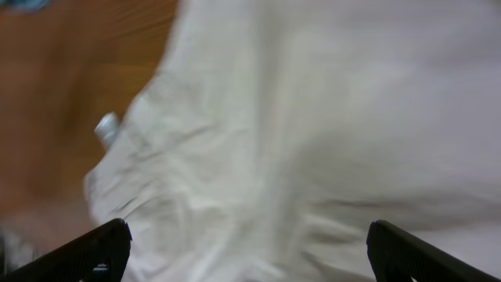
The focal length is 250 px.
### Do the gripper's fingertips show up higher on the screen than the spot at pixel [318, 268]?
Yes

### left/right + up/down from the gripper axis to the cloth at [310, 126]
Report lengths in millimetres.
Right 63 mm and down 25 mm

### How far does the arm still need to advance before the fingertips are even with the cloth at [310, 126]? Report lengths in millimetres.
172 mm

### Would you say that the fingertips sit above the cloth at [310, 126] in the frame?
No

